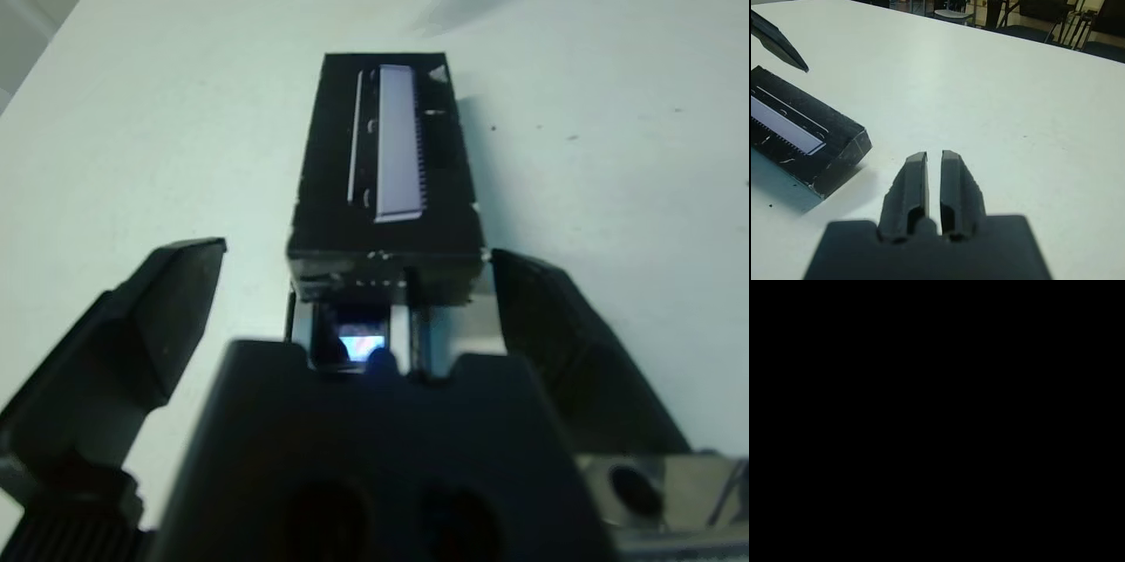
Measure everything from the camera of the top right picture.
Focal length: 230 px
**Question:** What margin of depth does the point at (1086, 141) have over the lid at (787, 122), in centimeters? No need to be exact. Return JSON.
**Answer:** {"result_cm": 9}

**Question:** What margin of depth does the point at (935, 88) have over the point at (876, 119), in centimeters? No need to be exact. Return JSON.
**Answer:** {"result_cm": 7}

**Question:** What margin of depth does the point at (1084, 54) have over the point at (818, 206), in centimeters? No need to be exact. Return JSON.
**Answer:** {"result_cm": 38}

